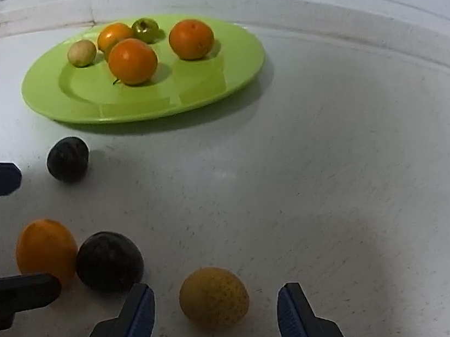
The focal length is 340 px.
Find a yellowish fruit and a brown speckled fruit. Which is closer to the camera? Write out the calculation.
Yellowish fruit: at (81, 53), depth ≈ 27.9 cm
Brown speckled fruit: at (215, 299), depth ≈ 12.4 cm
Depths: 12.4 < 27.9
Closer to the camera: brown speckled fruit
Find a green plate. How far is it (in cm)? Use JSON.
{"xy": [66, 92], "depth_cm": 25.3}
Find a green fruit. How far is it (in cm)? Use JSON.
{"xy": [145, 29], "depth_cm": 30.8}
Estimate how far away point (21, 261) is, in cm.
13.4
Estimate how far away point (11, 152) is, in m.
0.216
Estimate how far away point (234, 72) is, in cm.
25.5
